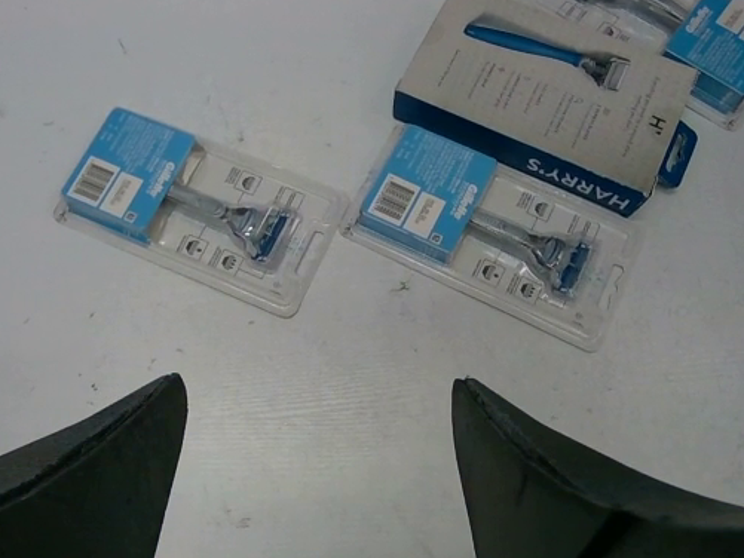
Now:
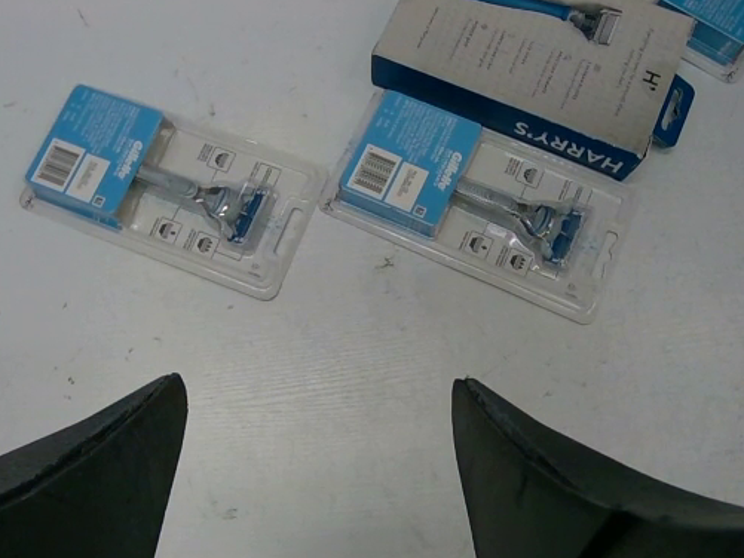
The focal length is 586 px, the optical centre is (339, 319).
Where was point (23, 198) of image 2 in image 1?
[56, 211]
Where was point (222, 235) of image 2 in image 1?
[246, 253]
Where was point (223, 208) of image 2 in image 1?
[249, 228]
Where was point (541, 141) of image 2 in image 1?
[552, 177]
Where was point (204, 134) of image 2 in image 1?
[232, 158]
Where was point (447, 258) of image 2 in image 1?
[461, 284]
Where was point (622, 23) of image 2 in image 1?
[631, 71]
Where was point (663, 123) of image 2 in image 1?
[667, 165]
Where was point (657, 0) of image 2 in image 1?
[662, 52]
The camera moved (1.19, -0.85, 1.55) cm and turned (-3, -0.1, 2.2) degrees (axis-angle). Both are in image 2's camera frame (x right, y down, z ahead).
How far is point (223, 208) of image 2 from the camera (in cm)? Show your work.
Same point in image 1: (249, 228)
Lens distortion: small
Corrected for the turn = (249, 228) rotated by (3, 0.1, -2.2) degrees = (245, 200)
Parallax in x = 245 - 223 = 22 px
Pixels from centre = 245 - 339 = -94 px
Depth = (focal length * move right - pixels from centre * move ahead) / parallax = (586 * 1.19 - (-94) * 1.55) / 22 = (697.34 - (-145.7)) / 22 = 843.04 / 22 = 38.3 cm
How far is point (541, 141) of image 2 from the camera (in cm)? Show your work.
Same point in image 1: (552, 177)
Lens distortion: small
Corrected for the turn = (552, 177) rotated by (3, 0.1, -2.2) degrees = (550, 136)
Parallax in x = 550 - 541 = 9 px, too small to triangulate
Depth: about 38.9 cm
